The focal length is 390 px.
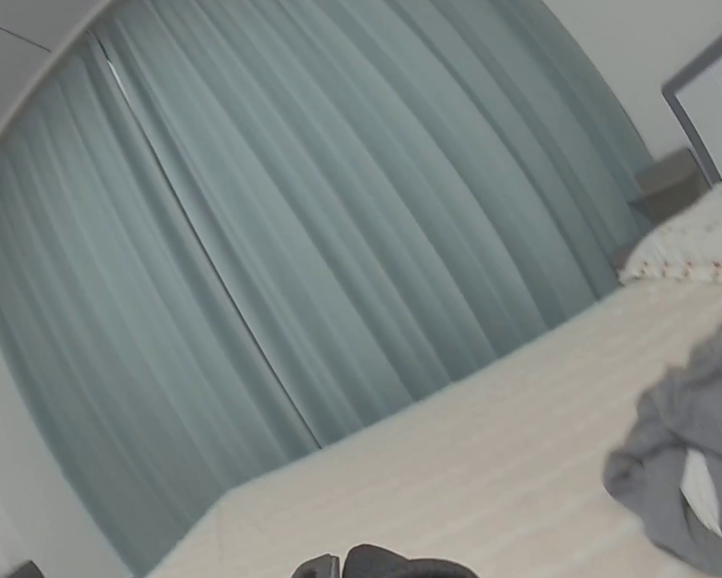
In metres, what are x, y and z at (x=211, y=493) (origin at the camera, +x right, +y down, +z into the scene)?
(-0.700, 0.940, 1.596)

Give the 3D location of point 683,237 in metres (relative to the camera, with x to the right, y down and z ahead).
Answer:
(0.755, -0.145, 0.788)

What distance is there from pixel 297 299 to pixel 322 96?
805 mm

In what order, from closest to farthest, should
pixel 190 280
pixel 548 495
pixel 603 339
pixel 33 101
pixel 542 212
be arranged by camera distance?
pixel 548 495 < pixel 603 339 < pixel 542 212 < pixel 190 280 < pixel 33 101

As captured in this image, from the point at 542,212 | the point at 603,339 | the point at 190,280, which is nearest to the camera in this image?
the point at 603,339

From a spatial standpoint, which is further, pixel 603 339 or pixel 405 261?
pixel 405 261

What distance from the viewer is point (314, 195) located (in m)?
1.499

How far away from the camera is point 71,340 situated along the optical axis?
1.742m

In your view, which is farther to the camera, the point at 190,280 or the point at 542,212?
the point at 190,280

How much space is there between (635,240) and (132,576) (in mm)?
3119

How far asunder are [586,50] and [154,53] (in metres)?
1.872

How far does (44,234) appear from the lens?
1.780m

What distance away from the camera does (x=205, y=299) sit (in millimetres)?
1583

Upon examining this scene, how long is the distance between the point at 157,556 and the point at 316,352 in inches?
60.82

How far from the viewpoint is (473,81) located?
141.9cm

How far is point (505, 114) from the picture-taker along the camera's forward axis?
1.405 metres

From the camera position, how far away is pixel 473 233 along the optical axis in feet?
4.596

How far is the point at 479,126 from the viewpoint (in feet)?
4.591

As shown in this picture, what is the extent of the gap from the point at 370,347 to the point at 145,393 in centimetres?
109.7

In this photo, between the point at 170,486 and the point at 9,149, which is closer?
the point at 170,486

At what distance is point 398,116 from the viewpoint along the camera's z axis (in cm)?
144.7

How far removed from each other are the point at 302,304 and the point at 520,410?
98.4 centimetres

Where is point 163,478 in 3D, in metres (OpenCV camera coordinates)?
(-0.972, 0.908, 1.647)
